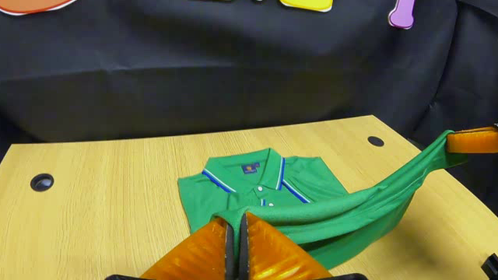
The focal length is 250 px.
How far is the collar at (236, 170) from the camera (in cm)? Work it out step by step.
Physical span ≈ 15.6 cm
Opposite edges: (202, 173), (284, 168)
Span in the image = √((284 - 202)² + (173 - 168)²) = 82 px
Depth = focal length × physical span / span in the image = 250 × 15.6 / 82 = 47.6 cm
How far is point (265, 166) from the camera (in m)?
0.474
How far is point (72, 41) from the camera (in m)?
0.376
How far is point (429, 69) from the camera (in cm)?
72.4
